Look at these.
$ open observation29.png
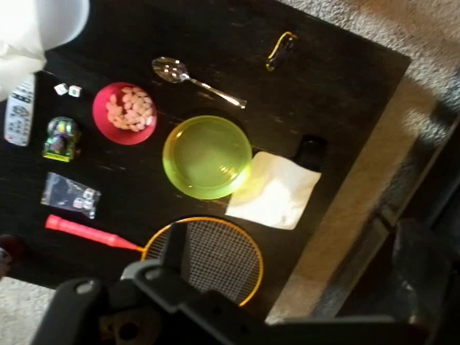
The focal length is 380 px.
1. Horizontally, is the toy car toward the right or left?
left
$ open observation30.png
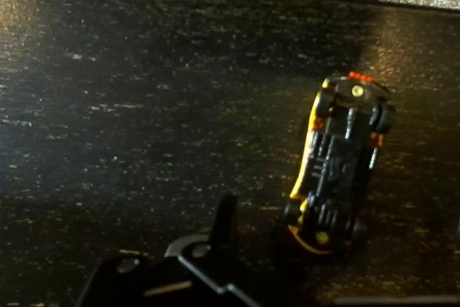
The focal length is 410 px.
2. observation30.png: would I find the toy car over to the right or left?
right
